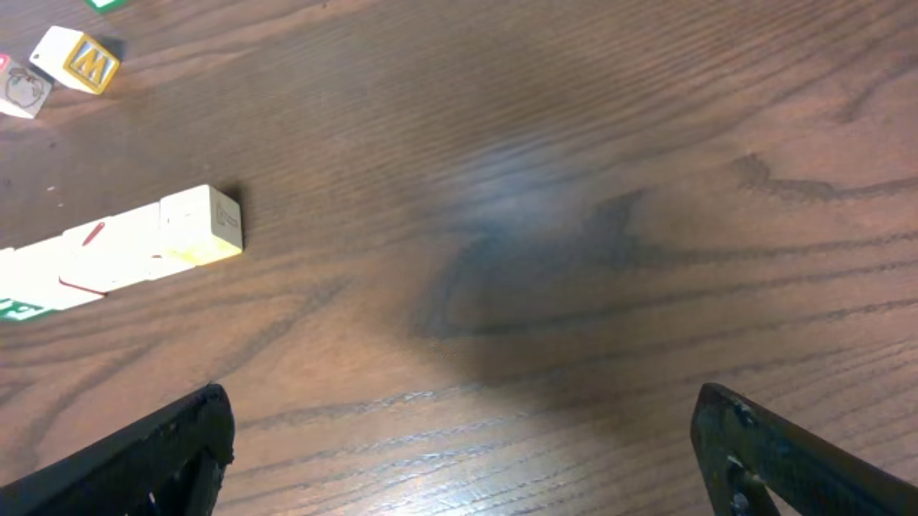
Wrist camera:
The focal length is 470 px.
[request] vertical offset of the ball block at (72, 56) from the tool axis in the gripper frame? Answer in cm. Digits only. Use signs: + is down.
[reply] -6.5
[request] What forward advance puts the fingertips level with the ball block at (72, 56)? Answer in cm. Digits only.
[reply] 25.9
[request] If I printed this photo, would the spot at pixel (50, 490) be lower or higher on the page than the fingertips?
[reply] lower
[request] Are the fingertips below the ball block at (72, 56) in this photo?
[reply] yes
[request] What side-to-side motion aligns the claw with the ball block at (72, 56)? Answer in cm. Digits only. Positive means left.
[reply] 25.5
